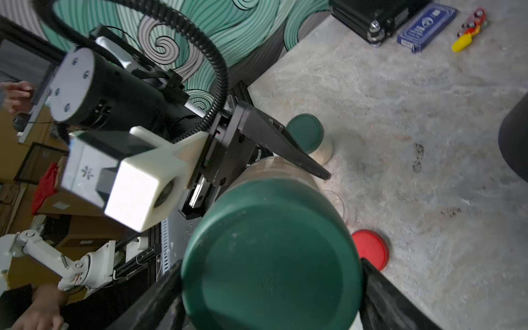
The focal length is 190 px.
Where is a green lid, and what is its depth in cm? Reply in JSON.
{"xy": [272, 266], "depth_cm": 7.9}
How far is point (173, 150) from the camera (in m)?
0.111
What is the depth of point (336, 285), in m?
0.079
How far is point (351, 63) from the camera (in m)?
0.494
